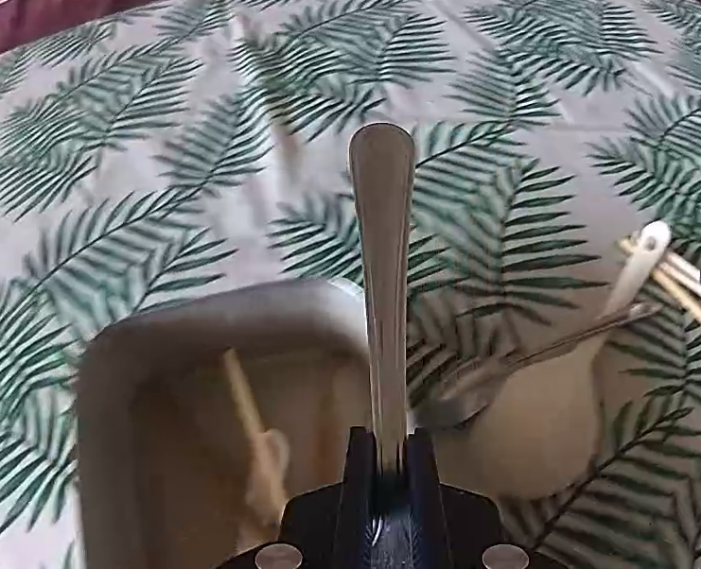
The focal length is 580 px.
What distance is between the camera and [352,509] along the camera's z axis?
9.4cm

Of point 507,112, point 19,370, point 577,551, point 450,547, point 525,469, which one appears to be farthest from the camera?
point 507,112

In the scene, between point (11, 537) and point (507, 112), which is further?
point (507, 112)

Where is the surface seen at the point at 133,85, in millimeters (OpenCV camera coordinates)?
(-177, -161, 429)

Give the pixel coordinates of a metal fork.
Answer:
(385,264)

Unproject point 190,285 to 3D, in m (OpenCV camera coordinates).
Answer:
(-0.085, 0.000, 0.301)

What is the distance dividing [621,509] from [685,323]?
113mm

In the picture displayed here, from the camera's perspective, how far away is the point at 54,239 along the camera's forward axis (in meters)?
0.33

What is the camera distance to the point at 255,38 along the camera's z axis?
458mm

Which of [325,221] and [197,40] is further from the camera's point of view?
[197,40]

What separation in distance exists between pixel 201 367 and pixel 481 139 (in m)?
0.23

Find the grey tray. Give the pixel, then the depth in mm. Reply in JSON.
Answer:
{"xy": [127, 415], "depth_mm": 238}

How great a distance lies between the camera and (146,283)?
30.4 centimetres

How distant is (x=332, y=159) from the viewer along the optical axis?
0.36 m

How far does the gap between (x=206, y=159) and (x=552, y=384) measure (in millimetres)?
252

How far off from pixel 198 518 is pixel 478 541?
6.82 inches

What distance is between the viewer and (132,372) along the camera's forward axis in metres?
0.24

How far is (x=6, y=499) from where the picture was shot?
0.762 ft

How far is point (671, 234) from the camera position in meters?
0.31
